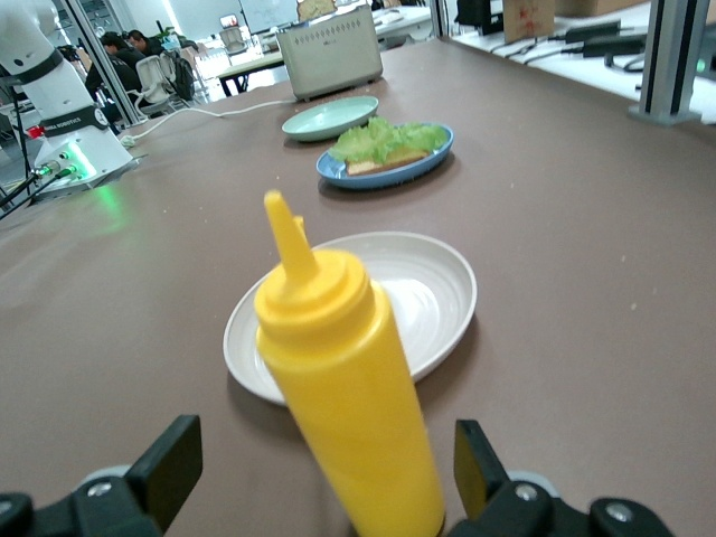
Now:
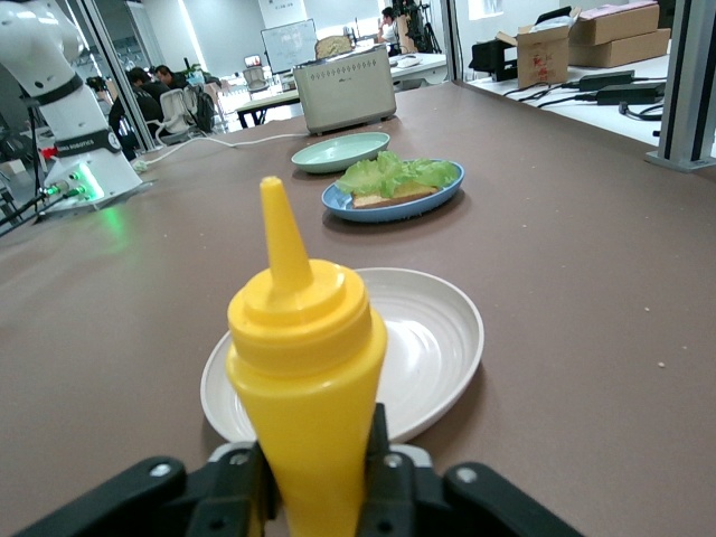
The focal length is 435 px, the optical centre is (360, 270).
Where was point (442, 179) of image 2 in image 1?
[432, 143]
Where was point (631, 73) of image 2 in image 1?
[617, 23]
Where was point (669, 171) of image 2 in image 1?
[650, 126]
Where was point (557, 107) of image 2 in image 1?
[544, 63]
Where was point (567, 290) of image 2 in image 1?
[552, 245]
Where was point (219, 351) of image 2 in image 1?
[235, 318]
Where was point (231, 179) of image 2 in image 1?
[222, 151]
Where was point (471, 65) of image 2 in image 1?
[457, 19]
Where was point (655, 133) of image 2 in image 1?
[636, 88]
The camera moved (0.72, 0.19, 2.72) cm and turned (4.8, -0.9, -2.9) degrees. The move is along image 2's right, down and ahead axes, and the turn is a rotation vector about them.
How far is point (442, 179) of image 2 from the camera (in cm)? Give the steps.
Match in image 1: (432, 143)
Lens distortion: small
Without the rotation = (432, 143) rotated by (-4.8, 0.9, 2.9) degrees = (443, 185)
Shift in y = 185 - 179 = 6 px, too small to triangulate
Depth ~ 56.7 cm
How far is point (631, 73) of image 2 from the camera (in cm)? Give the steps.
Match in image 1: (617, 23)
Lens distortion: small
Without the rotation = (617, 23) rotated by (-4.8, 0.9, 2.9) degrees = (626, 80)
Shift in y = 80 - 73 = 7 px, too small to triangulate
Depth ~ 95.2 cm
